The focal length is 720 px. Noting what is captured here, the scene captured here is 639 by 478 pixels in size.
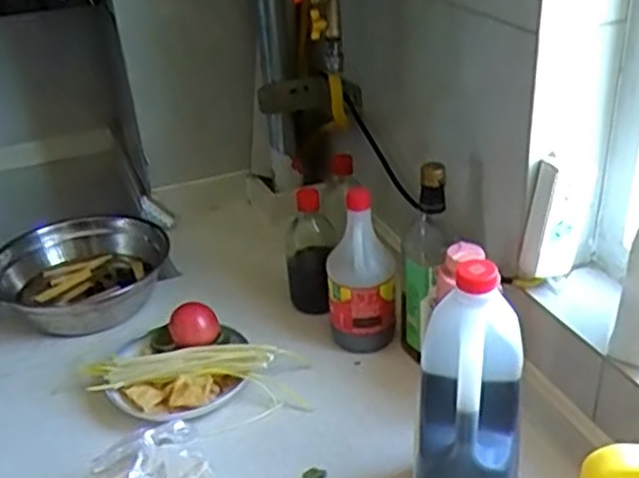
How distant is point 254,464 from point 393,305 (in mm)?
275

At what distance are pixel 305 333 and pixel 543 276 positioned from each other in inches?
16.90

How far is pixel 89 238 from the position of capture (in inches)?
53.77

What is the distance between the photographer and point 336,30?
97.2 centimetres

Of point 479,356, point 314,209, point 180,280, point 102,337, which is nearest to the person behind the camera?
point 479,356

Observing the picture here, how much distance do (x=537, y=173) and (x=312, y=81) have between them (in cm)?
77.6

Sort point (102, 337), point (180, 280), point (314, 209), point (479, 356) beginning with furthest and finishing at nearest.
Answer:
point (180, 280) > point (102, 337) > point (314, 209) > point (479, 356)

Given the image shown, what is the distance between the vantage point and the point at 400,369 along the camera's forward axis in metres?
0.926

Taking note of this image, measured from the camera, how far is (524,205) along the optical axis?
30.87 inches

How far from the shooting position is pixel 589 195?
0.777 metres

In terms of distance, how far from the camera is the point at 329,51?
3.270 feet

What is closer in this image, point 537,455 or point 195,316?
point 537,455

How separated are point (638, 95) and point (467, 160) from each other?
200 mm

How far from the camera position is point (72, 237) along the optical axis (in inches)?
54.12

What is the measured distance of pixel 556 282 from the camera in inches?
31.64

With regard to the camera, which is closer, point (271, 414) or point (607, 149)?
point (607, 149)

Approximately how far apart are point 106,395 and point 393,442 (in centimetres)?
36.3

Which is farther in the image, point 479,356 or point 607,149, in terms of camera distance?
point 607,149

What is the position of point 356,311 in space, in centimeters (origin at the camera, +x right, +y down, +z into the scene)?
(4.7, 9.3, 92.4)

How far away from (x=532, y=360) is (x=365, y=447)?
225 mm

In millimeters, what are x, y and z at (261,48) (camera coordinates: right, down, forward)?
(-98, -323, 1241)

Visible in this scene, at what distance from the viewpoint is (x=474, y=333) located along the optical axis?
0.595m

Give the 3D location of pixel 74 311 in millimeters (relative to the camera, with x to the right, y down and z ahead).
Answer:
(-348, 104, 1047)
